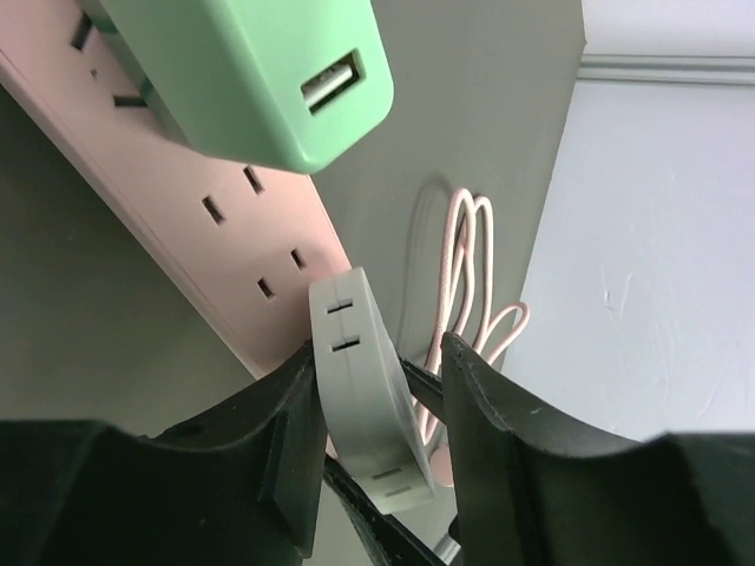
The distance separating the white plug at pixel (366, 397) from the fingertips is 1.5 inches.
